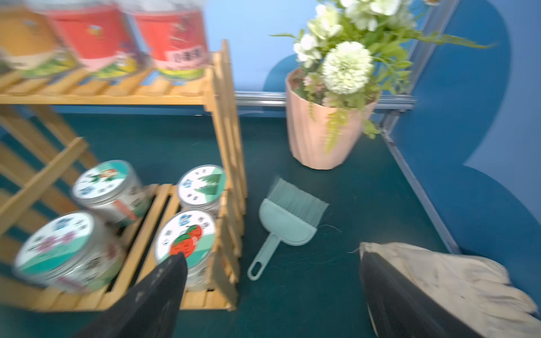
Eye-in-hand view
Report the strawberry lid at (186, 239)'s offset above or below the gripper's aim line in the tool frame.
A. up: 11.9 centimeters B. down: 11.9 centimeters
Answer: B.
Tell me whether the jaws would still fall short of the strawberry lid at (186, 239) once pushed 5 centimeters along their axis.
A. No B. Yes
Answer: B.
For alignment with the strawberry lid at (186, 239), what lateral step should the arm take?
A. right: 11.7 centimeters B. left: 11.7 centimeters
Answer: B.
